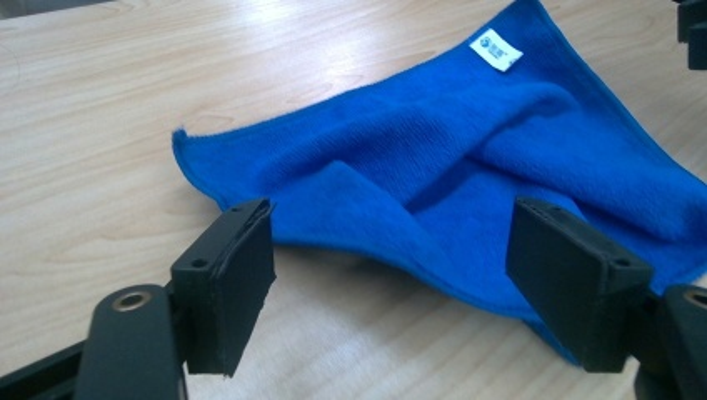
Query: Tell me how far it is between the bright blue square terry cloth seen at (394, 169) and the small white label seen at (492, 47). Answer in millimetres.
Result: The distance is about 165 millimetres.
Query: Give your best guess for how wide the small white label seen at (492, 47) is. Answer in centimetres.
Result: It measures about 2.2 centimetres.
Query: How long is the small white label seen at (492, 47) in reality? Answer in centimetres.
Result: Around 3.5 centimetres long.
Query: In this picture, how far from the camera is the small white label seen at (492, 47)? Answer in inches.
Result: I'd estimate 11.1 inches.
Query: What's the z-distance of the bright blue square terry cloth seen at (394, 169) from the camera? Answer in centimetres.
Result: About 18.6 centimetres from the camera.
